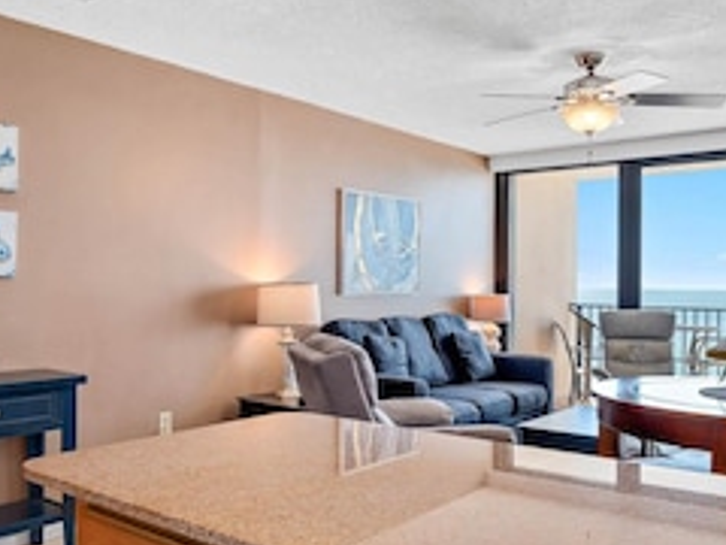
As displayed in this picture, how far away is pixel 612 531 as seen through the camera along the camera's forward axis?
44.0 inches

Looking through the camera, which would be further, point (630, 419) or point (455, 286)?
point (455, 286)

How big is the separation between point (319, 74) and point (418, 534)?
3.79 m

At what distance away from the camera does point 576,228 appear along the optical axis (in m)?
7.61

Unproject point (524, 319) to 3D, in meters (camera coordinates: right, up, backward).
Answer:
(1.49, -0.46, -7.45)

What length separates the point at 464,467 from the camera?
59.3 inches

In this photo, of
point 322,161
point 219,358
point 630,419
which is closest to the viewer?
point 630,419

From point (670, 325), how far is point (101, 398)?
4.06m

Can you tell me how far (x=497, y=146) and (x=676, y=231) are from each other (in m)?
1.61

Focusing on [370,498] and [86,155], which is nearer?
[370,498]

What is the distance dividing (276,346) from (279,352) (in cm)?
5

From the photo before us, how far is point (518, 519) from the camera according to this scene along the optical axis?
117 centimetres

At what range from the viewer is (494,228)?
7345 mm

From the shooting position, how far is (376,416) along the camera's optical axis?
368 cm

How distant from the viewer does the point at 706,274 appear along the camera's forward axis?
21.5 feet

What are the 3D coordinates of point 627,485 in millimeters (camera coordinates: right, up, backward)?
(452, -372, -1374)

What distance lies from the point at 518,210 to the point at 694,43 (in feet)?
11.6

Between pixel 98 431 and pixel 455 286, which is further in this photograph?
pixel 455 286

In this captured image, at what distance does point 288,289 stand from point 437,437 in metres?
2.84

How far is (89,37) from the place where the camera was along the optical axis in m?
3.78

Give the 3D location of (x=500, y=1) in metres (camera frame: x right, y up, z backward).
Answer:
(0.57, 1.14, -3.36)

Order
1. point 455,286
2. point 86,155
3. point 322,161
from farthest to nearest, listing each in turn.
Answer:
point 455,286 → point 322,161 → point 86,155

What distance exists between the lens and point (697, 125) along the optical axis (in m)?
5.96
